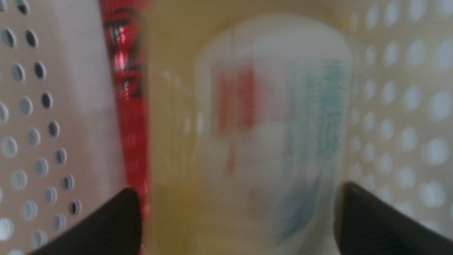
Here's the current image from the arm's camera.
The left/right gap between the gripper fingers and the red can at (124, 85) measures 6.8 cm left.
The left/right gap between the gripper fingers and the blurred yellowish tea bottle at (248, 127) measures 0.9 cm right.
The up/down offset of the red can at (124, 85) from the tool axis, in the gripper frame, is 2.1 cm up.
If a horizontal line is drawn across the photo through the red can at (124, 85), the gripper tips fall below it.
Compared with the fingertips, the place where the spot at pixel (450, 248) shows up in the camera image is lower.
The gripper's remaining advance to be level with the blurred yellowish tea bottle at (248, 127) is 9.0 cm.
